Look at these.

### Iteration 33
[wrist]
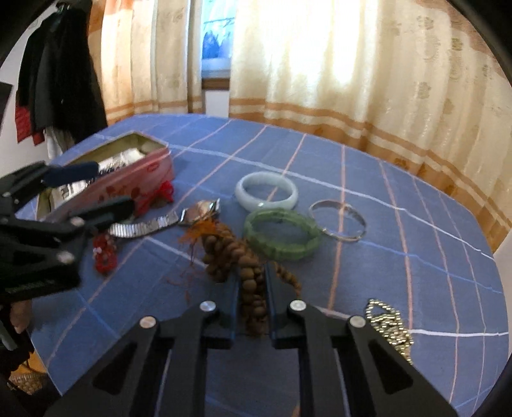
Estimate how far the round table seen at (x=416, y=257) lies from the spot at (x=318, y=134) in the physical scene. approximately 0.670 metres
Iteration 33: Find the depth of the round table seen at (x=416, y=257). approximately 0.169 metres

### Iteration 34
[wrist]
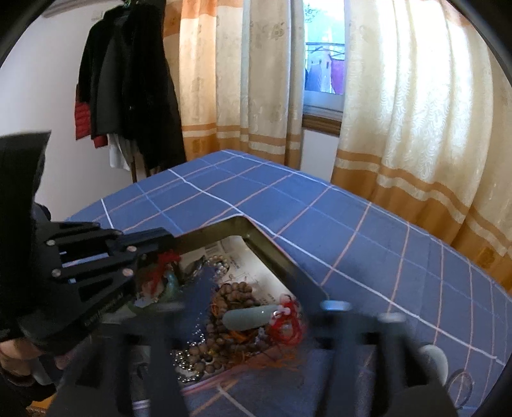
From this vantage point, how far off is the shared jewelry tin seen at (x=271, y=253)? approximately 0.207 metres
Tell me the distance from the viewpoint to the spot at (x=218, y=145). approximately 0.954 metres
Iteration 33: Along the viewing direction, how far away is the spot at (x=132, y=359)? approximately 0.042 metres
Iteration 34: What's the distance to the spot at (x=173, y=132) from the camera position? approximately 0.905 metres

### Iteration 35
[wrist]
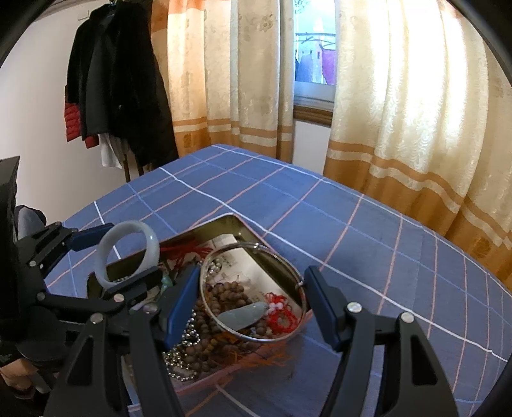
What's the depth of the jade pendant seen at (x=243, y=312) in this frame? approximately 0.135 metres
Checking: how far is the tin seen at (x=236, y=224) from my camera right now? approximately 0.237 metres
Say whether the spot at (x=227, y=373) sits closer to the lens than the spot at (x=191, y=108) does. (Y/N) Y
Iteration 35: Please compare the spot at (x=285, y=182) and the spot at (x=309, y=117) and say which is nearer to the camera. the spot at (x=285, y=182)
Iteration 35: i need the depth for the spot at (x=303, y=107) approximately 0.684 metres
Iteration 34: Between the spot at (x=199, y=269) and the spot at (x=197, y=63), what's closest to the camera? the spot at (x=199, y=269)
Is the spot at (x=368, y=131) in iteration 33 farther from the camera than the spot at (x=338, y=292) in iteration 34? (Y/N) Y
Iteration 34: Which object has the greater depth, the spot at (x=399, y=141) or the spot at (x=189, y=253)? the spot at (x=399, y=141)
